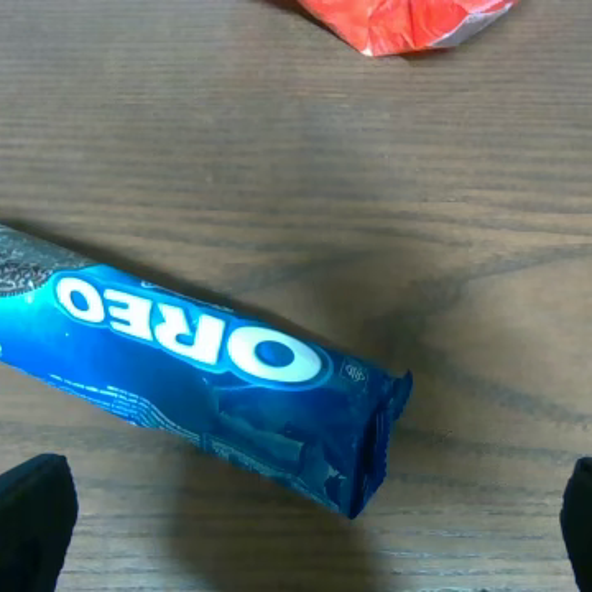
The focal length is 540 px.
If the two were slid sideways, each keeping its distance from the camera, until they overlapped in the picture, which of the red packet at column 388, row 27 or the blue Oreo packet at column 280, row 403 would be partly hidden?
the red packet

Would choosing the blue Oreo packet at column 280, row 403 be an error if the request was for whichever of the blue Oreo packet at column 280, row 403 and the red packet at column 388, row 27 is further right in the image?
yes

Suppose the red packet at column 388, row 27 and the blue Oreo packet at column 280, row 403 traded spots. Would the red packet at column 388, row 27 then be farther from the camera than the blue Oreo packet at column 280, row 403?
no

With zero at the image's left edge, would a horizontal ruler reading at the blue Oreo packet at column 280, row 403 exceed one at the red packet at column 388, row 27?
no

